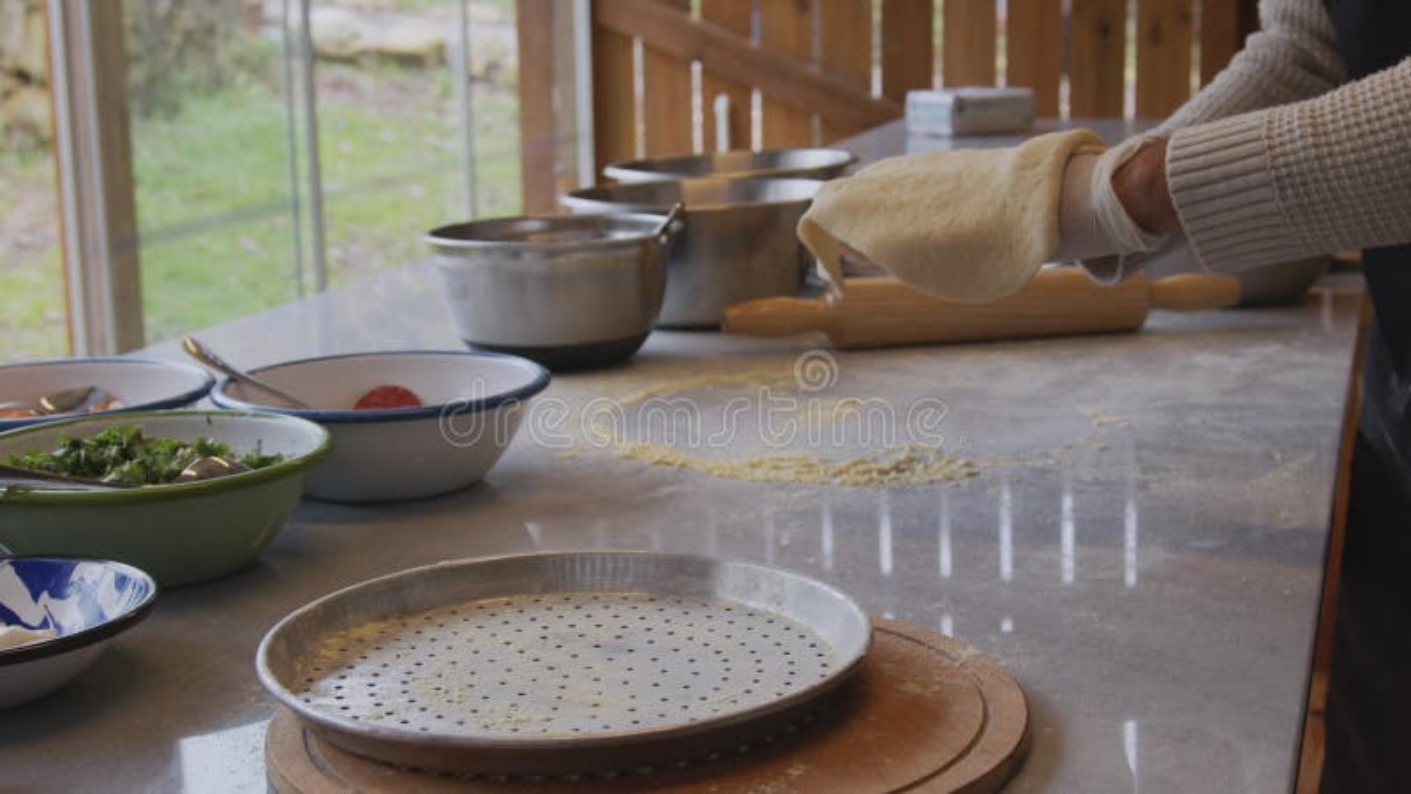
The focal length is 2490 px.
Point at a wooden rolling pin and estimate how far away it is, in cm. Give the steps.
Position in the image: (979, 322)
Endpoints: (725, 325), (1237, 293)
Size in the image = √((1237 − 725)² + (325 − 293)²) = 513 px
Actual size ≈ 44.3 cm
Distance = focal length × actual size / size in the image = 2490 × 44.3 / 513 = 215.0 cm
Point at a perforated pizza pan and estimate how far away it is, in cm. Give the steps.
Position in the image: (559, 659)
Endpoints: (263, 674), (866, 643)
Size in the image = √((866 − 263)² + (674 − 643)²) = 604 px
Actual size ≈ 32.9 cm
Distance = focal length × actual size / size in the image = 2490 × 32.9 / 604 = 135.6 cm
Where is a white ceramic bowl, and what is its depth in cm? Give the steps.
Position in the image: (401, 433)
Endpoints: (217, 404), (521, 415)
Size in the image = √((521 − 217)² + (415 − 404)²) = 304 px
Actual size ≈ 20.2 cm
Distance = focal length × actual size / size in the image = 2490 × 20.2 / 304 = 165.5 cm
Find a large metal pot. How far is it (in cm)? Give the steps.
Position in the image: (718, 239)
Endpoints: (563, 203), (806, 256)
Size in the image = √((806 − 563)² + (256 − 203)²) = 249 px
Actual size ≈ 22.2 cm
Distance = focal length × actual size / size in the image = 2490 × 22.2 / 249 = 222.0 cm
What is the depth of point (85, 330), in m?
3.291
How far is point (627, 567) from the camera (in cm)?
144.1
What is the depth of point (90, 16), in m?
3.198
